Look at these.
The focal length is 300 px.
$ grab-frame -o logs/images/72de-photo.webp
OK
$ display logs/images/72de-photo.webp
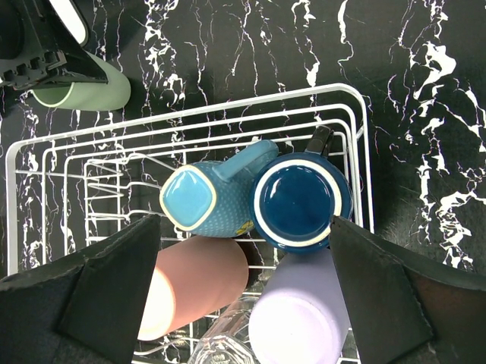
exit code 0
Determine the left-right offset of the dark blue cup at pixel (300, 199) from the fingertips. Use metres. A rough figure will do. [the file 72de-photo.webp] Right 0.05 metres.
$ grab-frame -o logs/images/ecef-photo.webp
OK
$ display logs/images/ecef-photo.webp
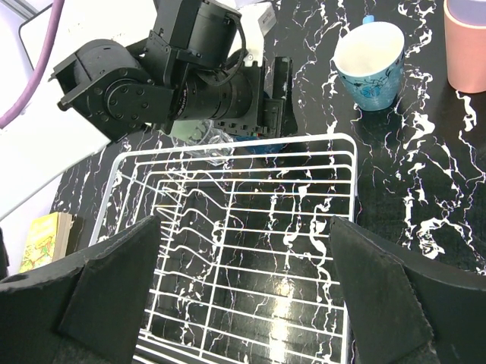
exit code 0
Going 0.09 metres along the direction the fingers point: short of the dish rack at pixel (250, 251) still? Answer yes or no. Yes.
